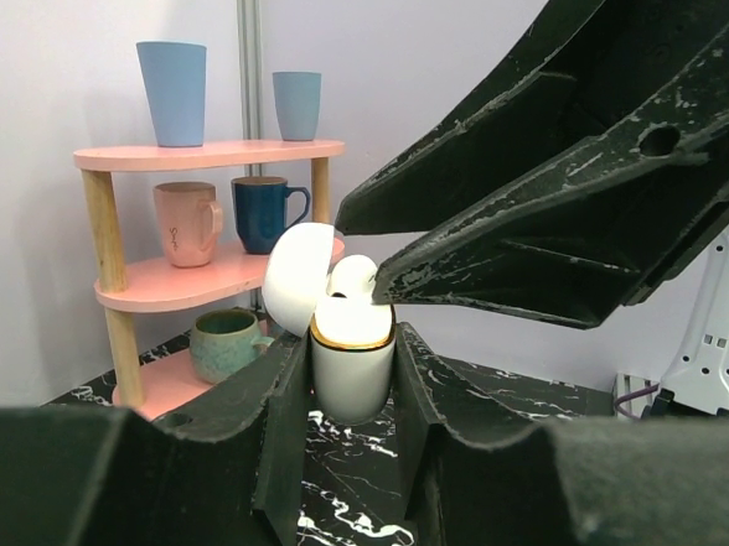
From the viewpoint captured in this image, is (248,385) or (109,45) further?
(109,45)

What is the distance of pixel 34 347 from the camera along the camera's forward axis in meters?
0.663

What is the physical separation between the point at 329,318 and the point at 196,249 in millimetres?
594

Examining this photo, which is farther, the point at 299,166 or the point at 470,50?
the point at 299,166

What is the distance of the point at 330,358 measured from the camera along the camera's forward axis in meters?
0.120

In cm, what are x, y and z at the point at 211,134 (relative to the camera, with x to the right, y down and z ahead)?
(-28.7, -26.0, 89.8)

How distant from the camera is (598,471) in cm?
3.2

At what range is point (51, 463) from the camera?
32mm

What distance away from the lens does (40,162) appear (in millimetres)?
626

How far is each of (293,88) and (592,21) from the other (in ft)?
2.210

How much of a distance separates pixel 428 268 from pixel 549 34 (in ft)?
0.275

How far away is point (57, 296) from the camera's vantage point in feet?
2.235

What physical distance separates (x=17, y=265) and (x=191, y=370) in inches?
10.69

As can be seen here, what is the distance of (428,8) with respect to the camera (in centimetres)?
78.3

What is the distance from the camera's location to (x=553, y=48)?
0.147m

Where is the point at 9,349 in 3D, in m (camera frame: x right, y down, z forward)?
(-0.476, 0.103, 0.632)

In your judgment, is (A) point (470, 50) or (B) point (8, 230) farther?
(A) point (470, 50)

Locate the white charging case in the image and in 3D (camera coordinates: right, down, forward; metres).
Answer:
[353, 373], at (-0.003, 0.025, 0.120)
